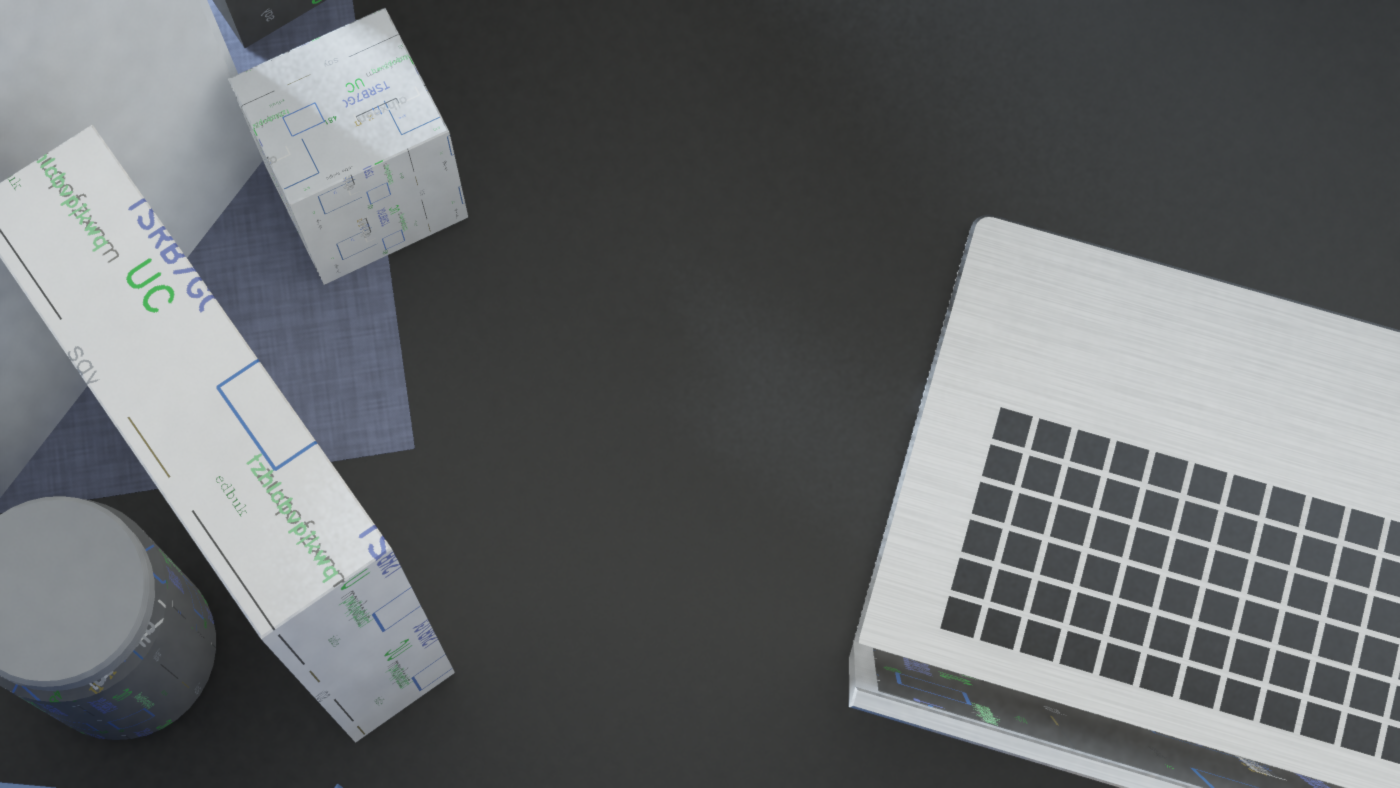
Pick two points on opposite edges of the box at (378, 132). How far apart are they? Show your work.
Physical span ≈ 7.9 cm
Opposite edges: (274, 182), (435, 106)
Span in the image = √((435 − 274)² + (182 − 106)²) = 178 px
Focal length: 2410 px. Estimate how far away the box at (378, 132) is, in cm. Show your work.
Depth = focal length × physical span ÷ span in the image = 2410 × 7.9 ÷ 178 = 107.0 cm
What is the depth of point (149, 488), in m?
1.141
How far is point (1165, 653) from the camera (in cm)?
111.5
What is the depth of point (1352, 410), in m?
1.149
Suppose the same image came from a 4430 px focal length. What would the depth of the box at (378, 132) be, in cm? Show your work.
Depth = focal length × physical span ÷ span in the image = 4430 × 7.9 ÷ 178 = 196.6 cm
